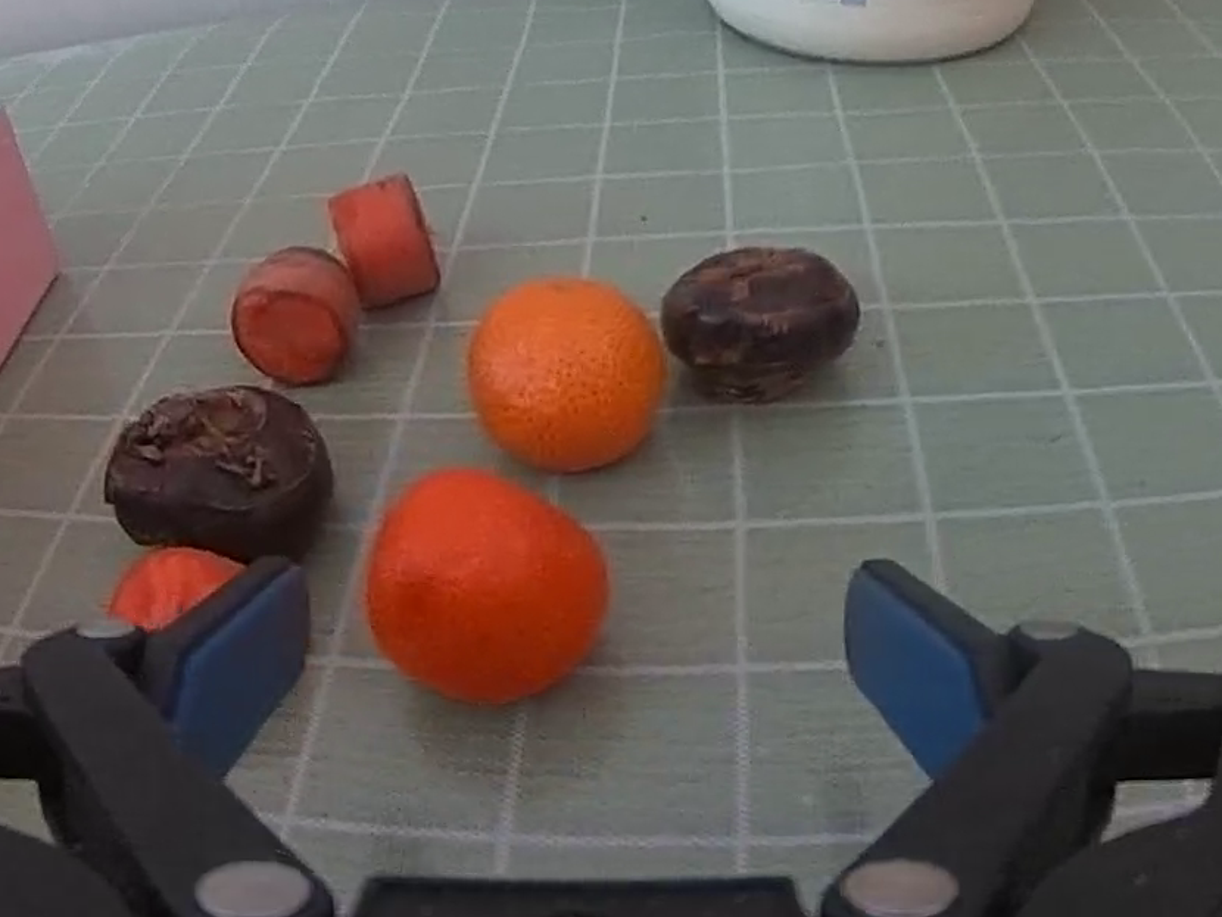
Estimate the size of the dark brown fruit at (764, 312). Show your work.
True span ≈ 3.7 cm
Opposite edges: (687, 368), (832, 265)
Span in pixels = sqrt((832 - 687)^2 + (368 - 265)^2) = 178 px
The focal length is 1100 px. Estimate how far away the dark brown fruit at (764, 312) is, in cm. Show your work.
Distance from the camera = focal length * true span / span in pixels = 1100 * 3.7 / 178 = 22.9 cm
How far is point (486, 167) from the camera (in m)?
0.33
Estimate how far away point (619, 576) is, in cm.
20.1
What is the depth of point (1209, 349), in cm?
22.8
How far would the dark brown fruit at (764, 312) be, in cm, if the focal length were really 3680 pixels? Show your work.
Distance from the camera = focal length * true span / span in pixels = 3680 * 3.7 / 178 = 76.5 cm
